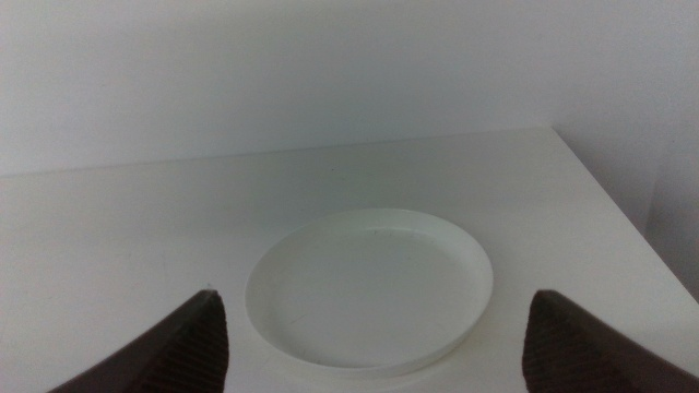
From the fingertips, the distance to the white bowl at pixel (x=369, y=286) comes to 0.266 m.
